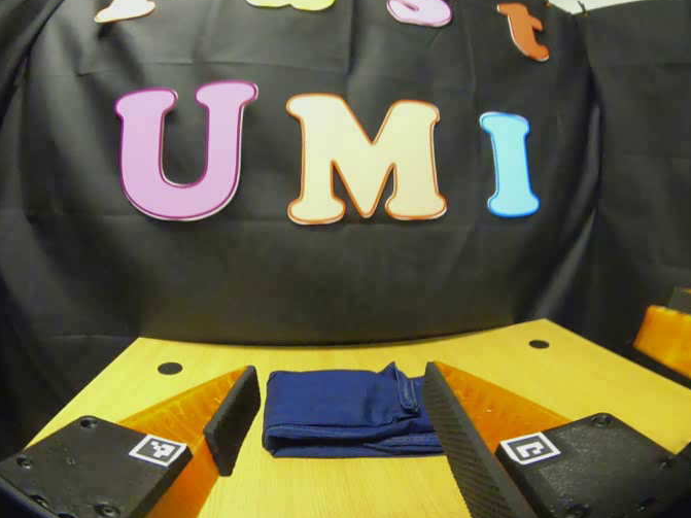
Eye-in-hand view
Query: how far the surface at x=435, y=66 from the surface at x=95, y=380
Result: 107 centimeters
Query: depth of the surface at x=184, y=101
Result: 53 centimeters
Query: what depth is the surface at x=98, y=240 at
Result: 56 centimeters
